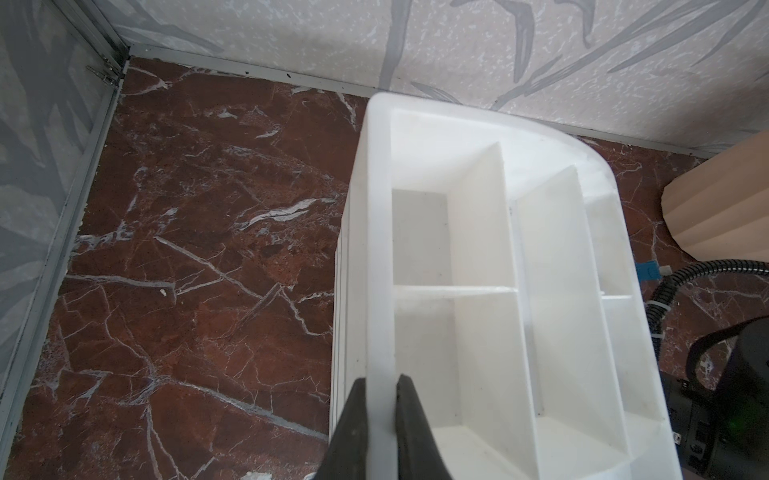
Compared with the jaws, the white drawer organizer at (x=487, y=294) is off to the right.
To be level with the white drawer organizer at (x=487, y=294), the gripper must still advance 5 cm.
